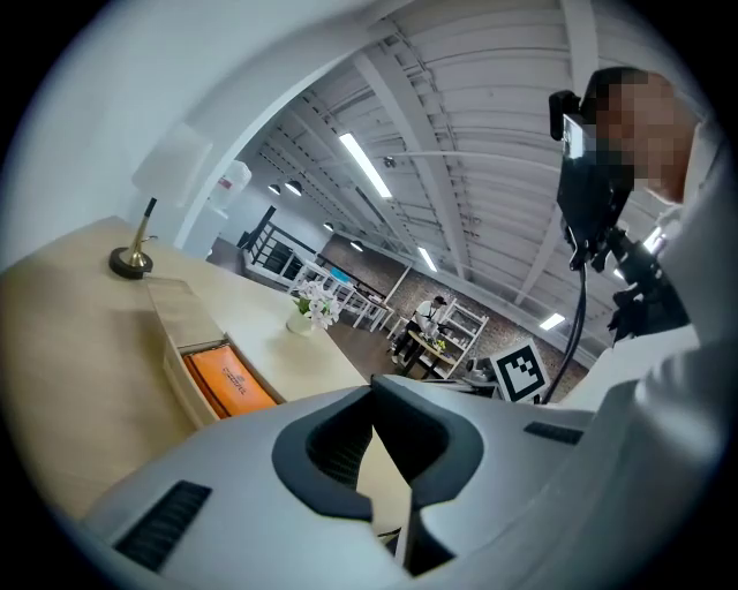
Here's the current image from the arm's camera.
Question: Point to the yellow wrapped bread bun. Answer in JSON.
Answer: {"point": null}

